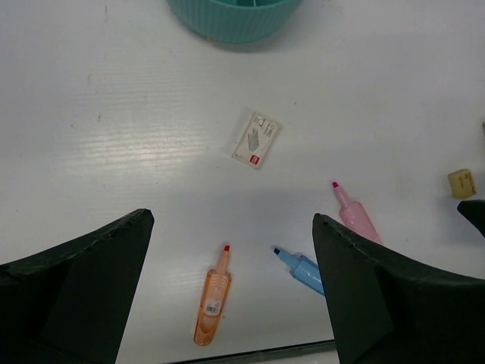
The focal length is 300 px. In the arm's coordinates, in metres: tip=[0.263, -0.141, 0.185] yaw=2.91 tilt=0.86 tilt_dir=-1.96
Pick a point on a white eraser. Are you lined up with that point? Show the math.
White eraser: pixel (257, 138)
Spot straight below the gripper: (209, 194)
Offset right in the image ~ 0.048 m
Offset up in the image ~ 0.060 m
Image right, in the arm's axes = (cos(yaw), sin(yaw)) = (cos(2.91), sin(2.91)) = (-0.973, 0.230)
Image up, in the arm's axes = (-sin(yaw), cos(yaw)) = (-0.230, -0.973)
Move = offset right * image right + offset up * image up = 0.048 * (-0.973, 0.230) + 0.060 * (-0.230, -0.973) = (-0.061, -0.047) m
Goal = tip + move = (0.263, -0.141) + (-0.061, -0.047) = (0.202, -0.188) m
Distance to move = sqrt((-0.061)**2 + (-0.047)**2) = 0.077 m
Lined up (within 0.02 m)? 0.077 >= 0.02, so no
